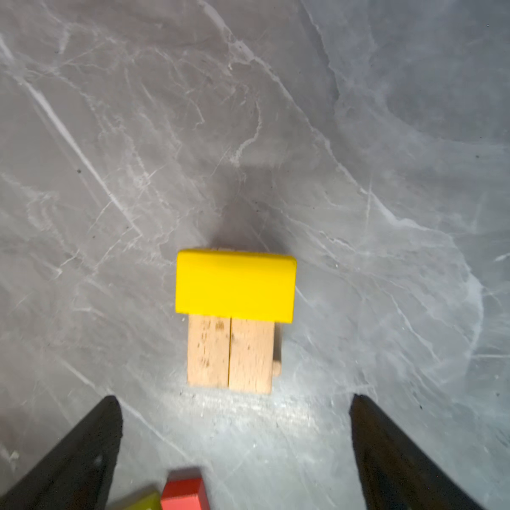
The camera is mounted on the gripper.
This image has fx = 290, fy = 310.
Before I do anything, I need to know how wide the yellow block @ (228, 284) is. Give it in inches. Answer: 1.2in
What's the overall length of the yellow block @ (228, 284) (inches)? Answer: 2.3in
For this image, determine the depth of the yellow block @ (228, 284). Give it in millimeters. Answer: 142mm
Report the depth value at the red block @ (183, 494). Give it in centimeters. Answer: 21.0cm
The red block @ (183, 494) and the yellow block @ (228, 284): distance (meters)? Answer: 0.171m
